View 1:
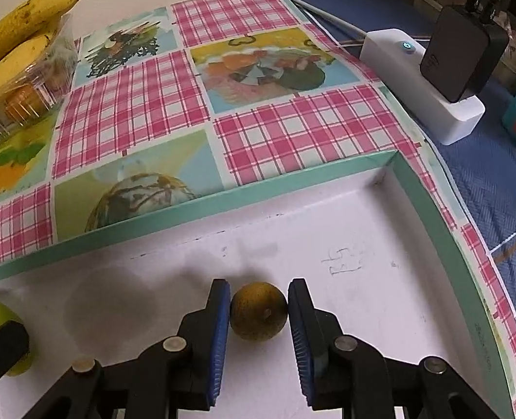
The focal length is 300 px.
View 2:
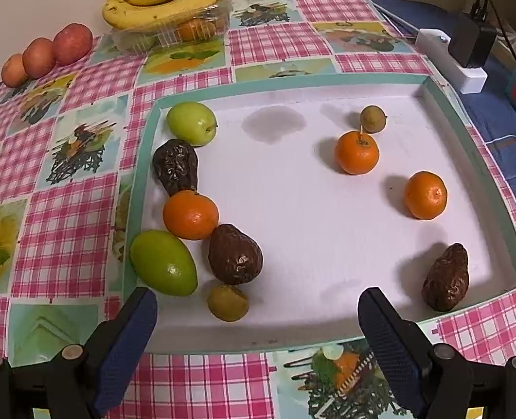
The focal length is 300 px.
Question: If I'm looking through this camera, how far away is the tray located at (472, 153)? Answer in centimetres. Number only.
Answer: 21.6

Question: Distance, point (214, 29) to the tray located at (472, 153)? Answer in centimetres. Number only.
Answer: 35.5

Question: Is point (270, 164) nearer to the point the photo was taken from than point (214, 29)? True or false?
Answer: true

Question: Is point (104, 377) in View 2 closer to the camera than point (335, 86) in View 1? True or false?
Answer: true

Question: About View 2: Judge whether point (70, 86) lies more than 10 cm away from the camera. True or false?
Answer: true

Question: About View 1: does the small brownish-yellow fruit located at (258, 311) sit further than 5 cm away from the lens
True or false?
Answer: true

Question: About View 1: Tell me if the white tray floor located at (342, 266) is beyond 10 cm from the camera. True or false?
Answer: true

